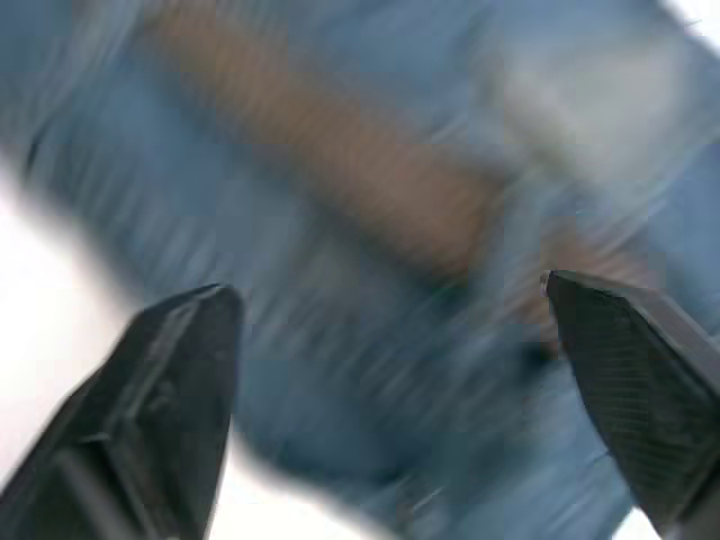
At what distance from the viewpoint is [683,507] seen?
0.197 feet

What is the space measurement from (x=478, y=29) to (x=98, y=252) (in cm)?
16.7

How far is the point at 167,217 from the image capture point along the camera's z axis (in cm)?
13.5

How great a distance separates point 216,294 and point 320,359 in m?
0.053

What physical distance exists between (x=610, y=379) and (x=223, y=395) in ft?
0.233

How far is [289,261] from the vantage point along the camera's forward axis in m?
0.136

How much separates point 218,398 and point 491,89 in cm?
14.8

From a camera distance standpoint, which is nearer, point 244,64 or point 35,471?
point 35,471

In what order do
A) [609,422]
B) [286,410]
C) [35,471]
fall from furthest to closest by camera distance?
1. [286,410]
2. [609,422]
3. [35,471]

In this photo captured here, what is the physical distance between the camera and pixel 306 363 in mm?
128

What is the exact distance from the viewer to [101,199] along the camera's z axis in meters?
0.135

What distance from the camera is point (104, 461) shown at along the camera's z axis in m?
0.054

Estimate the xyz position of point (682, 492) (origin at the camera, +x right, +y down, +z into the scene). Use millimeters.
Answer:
(46, 33, 60)

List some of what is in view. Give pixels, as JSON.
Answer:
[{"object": "belt", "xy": [336, 169]}]

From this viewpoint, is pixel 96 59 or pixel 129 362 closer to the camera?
pixel 129 362

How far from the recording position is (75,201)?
0.135 metres

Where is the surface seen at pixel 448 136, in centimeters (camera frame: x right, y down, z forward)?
(3.1, -4.3, 15.2)

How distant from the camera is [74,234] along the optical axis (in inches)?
5.32
